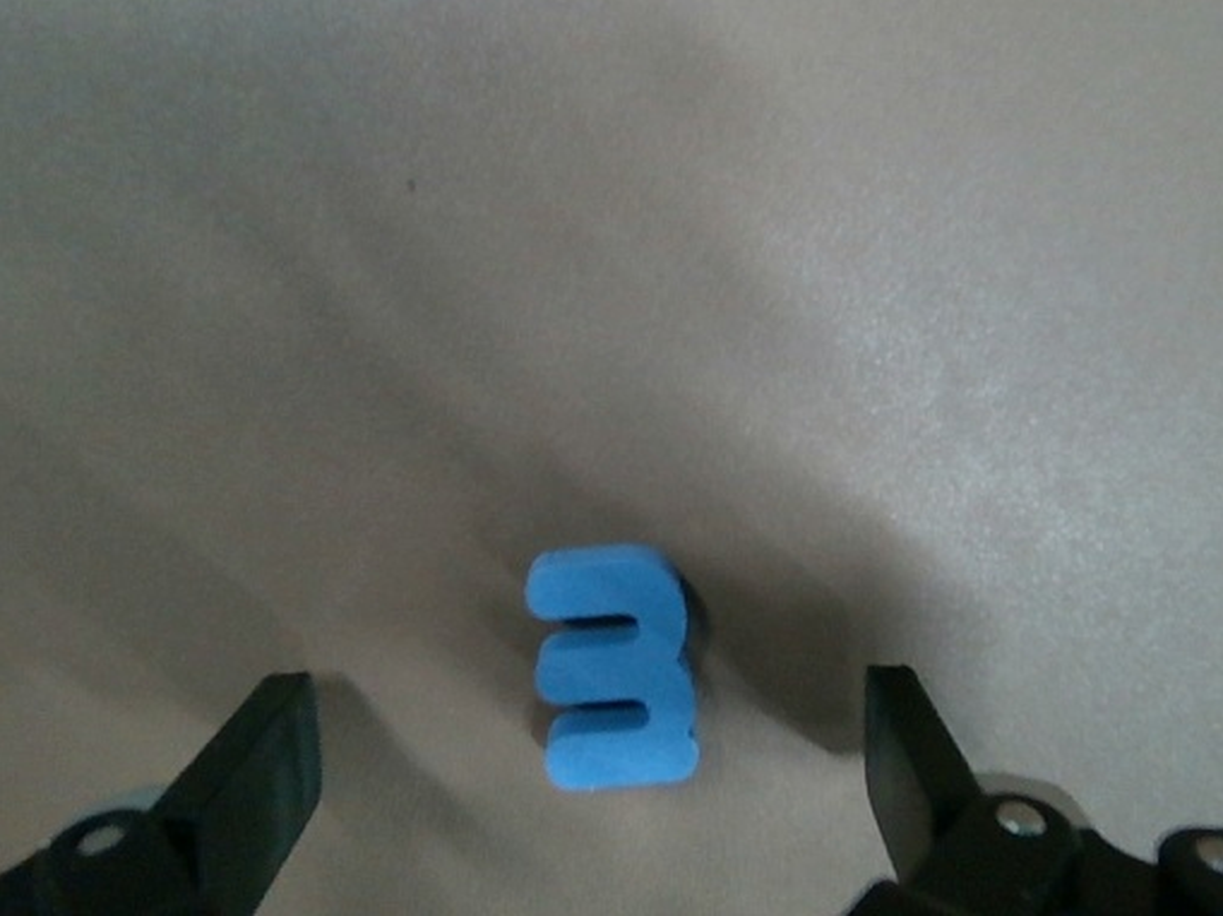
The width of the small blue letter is 2.4 cm.
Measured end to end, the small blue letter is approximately 3.8 cm.
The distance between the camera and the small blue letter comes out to 14.3 cm.
